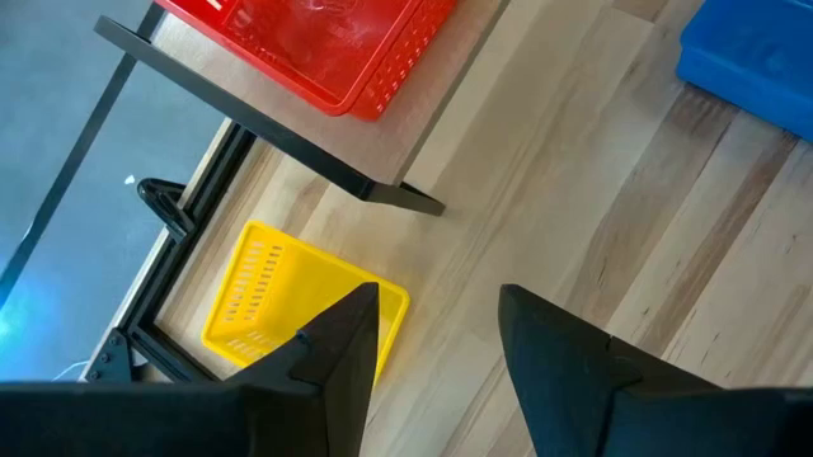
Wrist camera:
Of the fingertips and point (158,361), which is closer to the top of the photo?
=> the fingertips
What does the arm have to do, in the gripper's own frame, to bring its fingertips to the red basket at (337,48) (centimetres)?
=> 5.2 left, 7.4 up, 16.1 forward
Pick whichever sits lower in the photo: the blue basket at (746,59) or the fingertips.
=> the fingertips
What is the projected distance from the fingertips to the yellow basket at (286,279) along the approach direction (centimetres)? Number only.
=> 25.7
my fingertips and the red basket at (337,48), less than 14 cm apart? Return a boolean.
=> false
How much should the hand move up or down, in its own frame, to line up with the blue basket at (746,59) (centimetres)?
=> 7.2 up
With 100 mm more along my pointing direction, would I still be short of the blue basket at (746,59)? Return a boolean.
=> true
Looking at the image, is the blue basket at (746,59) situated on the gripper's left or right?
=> right
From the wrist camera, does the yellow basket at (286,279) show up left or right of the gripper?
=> left
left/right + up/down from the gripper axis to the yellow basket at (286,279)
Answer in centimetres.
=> 12.9 left, 12.1 down
